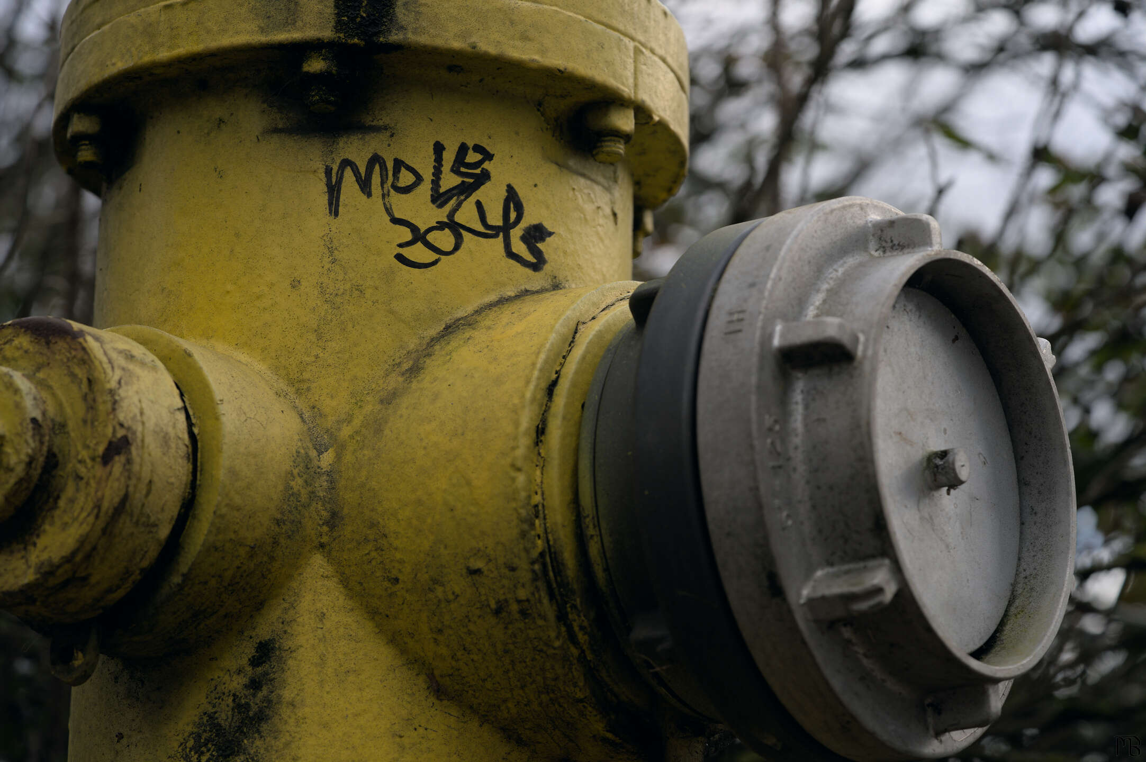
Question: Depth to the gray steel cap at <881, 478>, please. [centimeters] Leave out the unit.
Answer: 46.6

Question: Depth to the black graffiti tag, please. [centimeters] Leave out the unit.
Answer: 59.8

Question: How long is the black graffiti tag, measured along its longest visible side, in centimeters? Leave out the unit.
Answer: 8.9

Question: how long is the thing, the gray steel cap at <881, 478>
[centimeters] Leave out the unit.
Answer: 17.5

